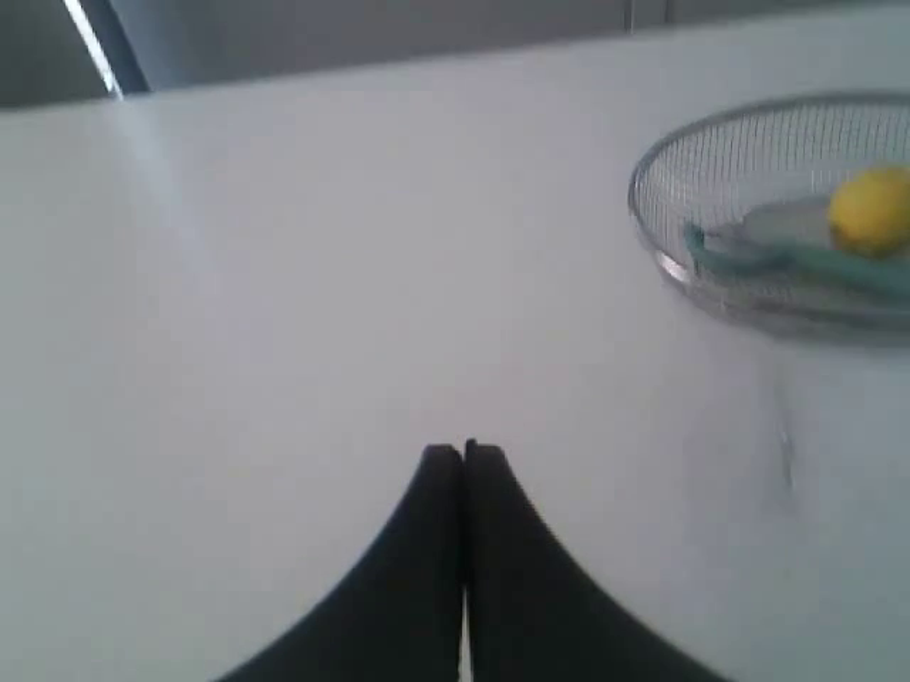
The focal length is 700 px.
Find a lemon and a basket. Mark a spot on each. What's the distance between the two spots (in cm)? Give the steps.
Lemon: at (873, 209), depth ≈ 45.7 cm
Basket: at (646, 233), depth ≈ 46.7 cm
Gap in the image plane ≈ 14.4 cm
Depth gap = 46.7 - 45.7 = 1.0 cm
Distance = √(gap in the image plane² + depth gap²) = √(14.4² + 1.0²) = 14.4 cm
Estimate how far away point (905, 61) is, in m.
0.67
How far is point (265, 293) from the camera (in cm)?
54.5
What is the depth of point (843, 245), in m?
0.48
